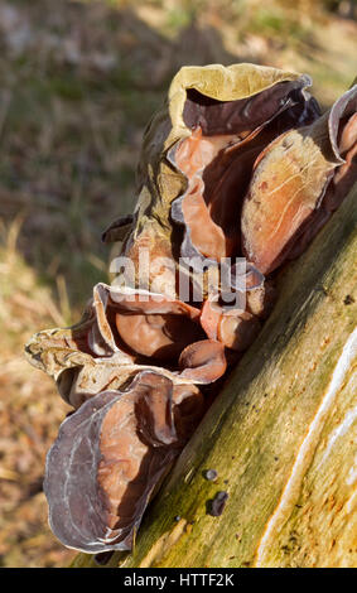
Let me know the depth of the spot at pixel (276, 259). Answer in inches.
~9.6 in

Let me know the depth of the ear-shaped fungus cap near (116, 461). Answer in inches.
~9.6 in

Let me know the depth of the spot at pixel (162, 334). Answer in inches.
~10.0 in

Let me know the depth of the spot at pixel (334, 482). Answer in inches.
~8.7 in

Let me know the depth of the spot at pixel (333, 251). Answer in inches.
~9.2 in

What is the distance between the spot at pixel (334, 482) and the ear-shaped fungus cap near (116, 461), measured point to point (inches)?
~2.1 in

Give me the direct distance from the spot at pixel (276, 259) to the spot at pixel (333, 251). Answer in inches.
~0.6 in

